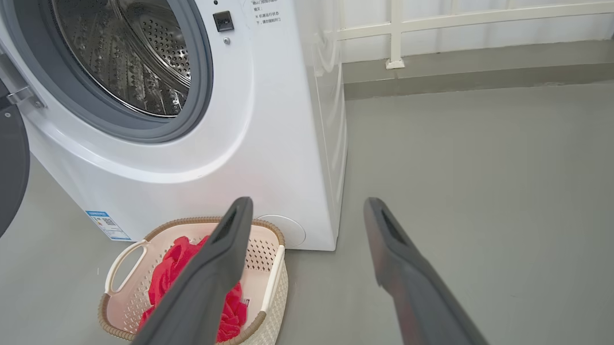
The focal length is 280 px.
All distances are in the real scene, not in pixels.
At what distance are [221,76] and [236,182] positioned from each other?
0.611ft

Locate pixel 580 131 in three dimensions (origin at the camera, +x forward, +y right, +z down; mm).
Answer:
(759, 746, -112)

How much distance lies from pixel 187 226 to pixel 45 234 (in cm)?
61.3

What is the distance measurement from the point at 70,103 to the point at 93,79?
77 millimetres

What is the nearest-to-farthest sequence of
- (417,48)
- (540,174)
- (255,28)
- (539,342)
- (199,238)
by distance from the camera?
(255,28), (539,342), (199,238), (540,174), (417,48)

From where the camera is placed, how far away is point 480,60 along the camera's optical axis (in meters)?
1.051

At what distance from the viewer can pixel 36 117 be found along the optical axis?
0.481 meters

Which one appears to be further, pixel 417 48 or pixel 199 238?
pixel 417 48

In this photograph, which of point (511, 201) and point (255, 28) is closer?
point (255, 28)

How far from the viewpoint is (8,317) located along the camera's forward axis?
0.604 m

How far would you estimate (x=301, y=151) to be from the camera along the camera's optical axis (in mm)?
433

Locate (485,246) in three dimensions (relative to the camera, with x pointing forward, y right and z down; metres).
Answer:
(0.552, 0.342, 0.143)

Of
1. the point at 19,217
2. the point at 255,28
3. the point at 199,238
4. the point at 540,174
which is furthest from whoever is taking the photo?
the point at 19,217

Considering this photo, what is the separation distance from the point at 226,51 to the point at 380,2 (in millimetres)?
941

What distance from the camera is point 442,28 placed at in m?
1.128

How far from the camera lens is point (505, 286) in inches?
19.12

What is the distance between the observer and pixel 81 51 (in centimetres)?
51.1

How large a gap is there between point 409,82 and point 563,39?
0.650 metres

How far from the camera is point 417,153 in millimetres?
808

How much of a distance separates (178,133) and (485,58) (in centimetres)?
112.9

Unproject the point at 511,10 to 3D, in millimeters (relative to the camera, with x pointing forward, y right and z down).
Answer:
(1006, 754, -599)

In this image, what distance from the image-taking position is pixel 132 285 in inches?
19.03

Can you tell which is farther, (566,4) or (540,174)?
(566,4)
